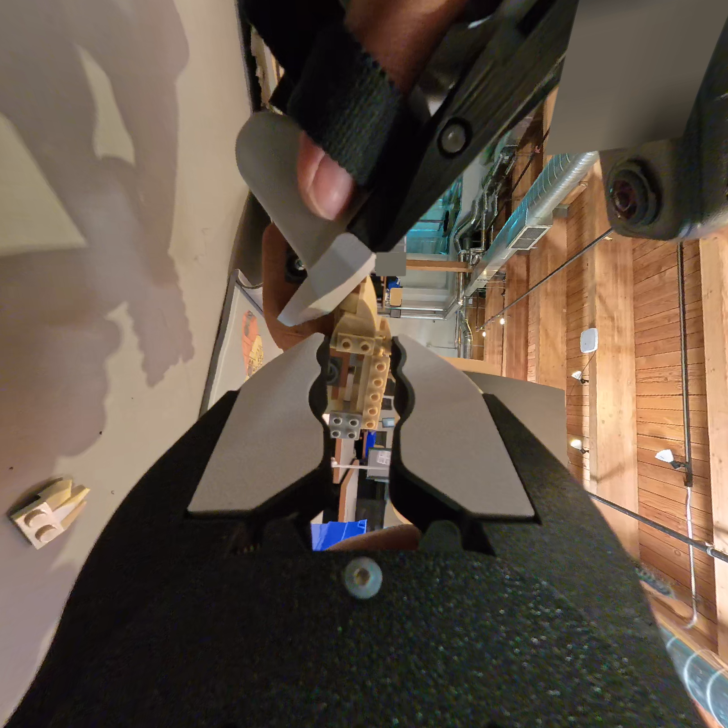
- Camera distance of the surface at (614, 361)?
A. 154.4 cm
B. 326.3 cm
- B
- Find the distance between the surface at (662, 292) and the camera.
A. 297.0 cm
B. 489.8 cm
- A
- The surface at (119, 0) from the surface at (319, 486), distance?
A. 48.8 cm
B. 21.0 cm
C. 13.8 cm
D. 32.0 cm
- B
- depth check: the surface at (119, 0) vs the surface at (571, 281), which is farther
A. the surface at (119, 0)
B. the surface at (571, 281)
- B
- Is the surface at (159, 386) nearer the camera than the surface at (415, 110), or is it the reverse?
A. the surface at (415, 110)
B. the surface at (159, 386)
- A
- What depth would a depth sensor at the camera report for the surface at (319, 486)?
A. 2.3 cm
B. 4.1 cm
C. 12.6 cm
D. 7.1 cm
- D
